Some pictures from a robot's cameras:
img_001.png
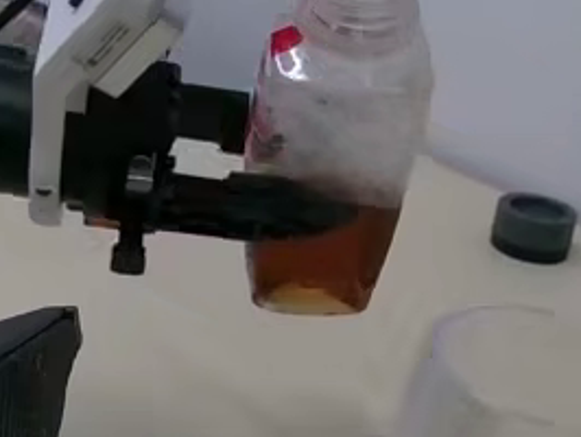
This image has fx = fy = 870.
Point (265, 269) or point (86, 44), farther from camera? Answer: It's point (265, 269).
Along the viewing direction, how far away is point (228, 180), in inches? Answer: That's 11.8 inches.
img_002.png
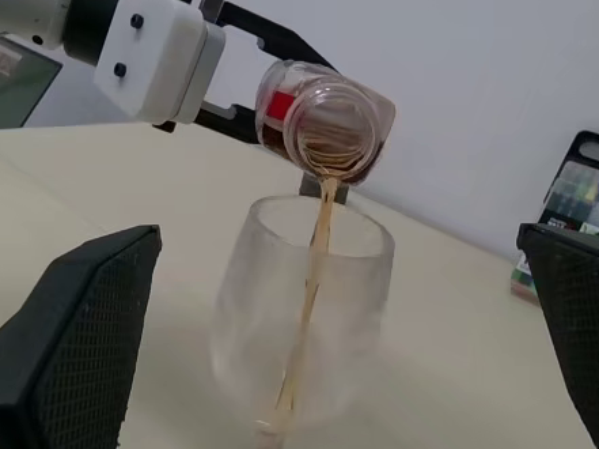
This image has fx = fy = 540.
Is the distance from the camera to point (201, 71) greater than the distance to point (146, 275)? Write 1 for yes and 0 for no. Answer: 1
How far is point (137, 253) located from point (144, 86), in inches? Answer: The distance is about 4.6 inches.
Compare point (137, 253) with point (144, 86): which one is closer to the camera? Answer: Should be point (137, 253).
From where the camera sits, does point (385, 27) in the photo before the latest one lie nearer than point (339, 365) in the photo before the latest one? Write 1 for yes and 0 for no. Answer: 1
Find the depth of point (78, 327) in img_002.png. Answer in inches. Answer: Somewhere near 2.6 inches.
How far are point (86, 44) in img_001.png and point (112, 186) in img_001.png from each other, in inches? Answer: Straight line: 2.3 inches.
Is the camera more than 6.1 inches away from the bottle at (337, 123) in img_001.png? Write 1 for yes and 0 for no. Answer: 1
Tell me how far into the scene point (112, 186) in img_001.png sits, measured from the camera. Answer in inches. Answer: 11.5 inches.
